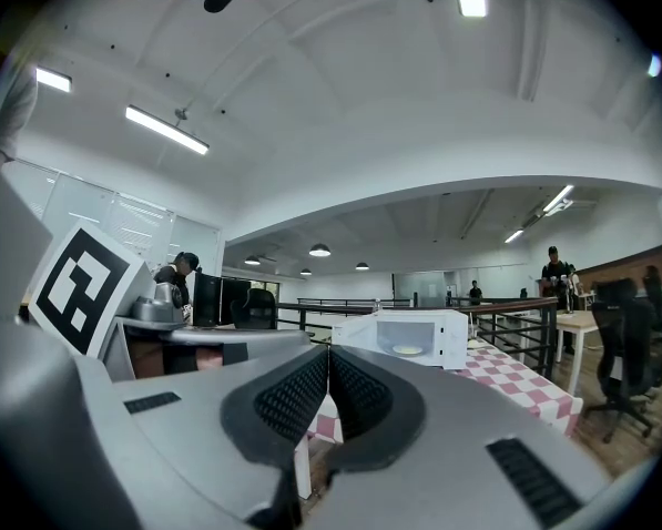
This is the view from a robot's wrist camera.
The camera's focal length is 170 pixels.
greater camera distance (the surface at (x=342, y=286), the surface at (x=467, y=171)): surface at (x=342, y=286)
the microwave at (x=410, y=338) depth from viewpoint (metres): 0.86
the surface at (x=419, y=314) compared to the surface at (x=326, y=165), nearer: surface at (x=419, y=314)
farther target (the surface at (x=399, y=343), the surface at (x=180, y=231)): surface at (x=180, y=231)
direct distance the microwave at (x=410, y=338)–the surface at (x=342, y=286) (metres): 5.90
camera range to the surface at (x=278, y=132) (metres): 2.39
